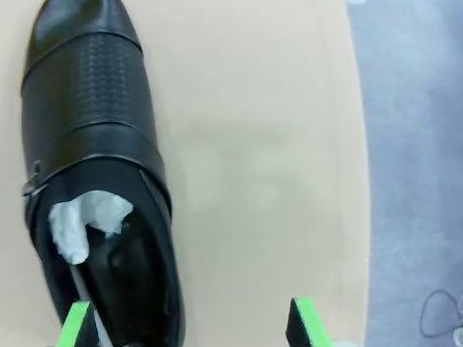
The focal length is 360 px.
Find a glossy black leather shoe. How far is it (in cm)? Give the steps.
Position in the image: (89, 134)
Edges: (25, 203), (164, 177)
Apparent span = sqrt((164 - 25)^2 + (203 - 177)^2) = 141 px
Real span ≈ 7.0 cm
Depth = focal length * real span / apparent span = 360 * 7.0 / 141 = 17.9 cm
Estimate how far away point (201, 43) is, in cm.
25.2
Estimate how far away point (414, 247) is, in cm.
130.9
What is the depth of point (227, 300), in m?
0.264
